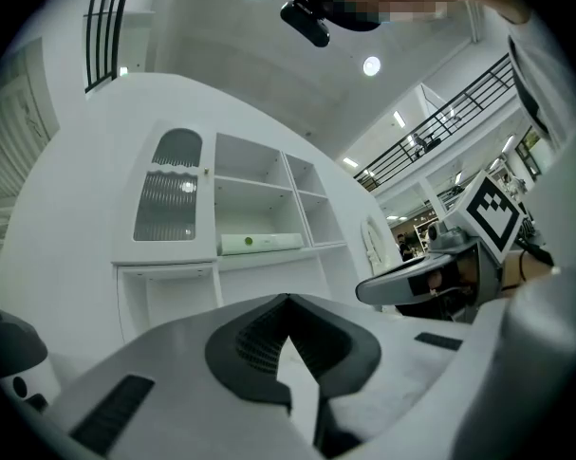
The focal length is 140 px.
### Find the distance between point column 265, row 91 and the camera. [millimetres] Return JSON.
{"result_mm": 3053}

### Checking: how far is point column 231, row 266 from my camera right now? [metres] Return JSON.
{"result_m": 0.532}

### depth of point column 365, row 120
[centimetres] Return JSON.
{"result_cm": 357.6}

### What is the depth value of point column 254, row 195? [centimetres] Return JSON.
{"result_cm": 68.2}

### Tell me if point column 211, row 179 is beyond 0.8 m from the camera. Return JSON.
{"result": false}

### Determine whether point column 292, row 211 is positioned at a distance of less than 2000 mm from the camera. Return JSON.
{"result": true}

